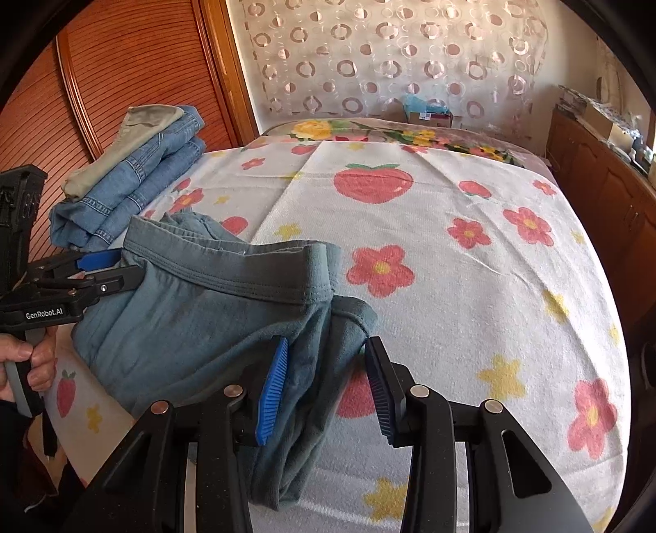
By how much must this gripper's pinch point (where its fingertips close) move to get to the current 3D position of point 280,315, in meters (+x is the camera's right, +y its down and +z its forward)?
(-0.025, -0.019, 0.013)

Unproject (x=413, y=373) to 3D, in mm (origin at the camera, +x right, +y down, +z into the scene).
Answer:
(45, 45, 122)

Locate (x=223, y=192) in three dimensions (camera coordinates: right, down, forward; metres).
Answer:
(-0.117, -0.105, 0.272)

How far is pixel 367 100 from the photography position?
4.955 feet

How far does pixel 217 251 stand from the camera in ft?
0.550

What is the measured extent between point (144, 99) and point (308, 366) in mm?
1075

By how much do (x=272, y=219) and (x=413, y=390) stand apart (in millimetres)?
185

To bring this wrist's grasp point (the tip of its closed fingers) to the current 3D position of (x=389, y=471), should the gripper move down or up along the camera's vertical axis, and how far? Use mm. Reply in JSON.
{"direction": "down", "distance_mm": 48}

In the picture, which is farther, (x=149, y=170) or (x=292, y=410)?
(x=149, y=170)

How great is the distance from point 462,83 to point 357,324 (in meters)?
1.924

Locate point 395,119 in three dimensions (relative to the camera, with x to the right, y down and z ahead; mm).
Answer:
(511, -1184, 1552)

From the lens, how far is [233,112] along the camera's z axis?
1050 millimetres

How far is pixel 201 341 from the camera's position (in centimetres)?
14.2

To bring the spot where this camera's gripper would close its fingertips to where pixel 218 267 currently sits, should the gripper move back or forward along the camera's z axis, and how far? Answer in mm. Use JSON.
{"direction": "forward", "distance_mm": 35}

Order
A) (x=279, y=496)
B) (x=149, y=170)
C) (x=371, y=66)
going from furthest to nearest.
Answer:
1. (x=371, y=66)
2. (x=149, y=170)
3. (x=279, y=496)

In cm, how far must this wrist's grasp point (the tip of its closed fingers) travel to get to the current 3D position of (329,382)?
1.5

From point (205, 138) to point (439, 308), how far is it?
3.980 feet

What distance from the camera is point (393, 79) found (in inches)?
52.39

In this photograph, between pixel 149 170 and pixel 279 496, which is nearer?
pixel 279 496

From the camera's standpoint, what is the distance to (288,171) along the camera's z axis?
281 mm

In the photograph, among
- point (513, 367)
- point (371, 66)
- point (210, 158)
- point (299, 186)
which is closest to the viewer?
point (513, 367)

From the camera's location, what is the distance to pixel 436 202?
0.204 m

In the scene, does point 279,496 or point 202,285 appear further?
point 202,285

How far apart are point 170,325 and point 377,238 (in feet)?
0.517

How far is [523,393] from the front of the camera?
0.099 metres

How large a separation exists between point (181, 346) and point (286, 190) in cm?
17.9

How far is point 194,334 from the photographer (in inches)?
5.70
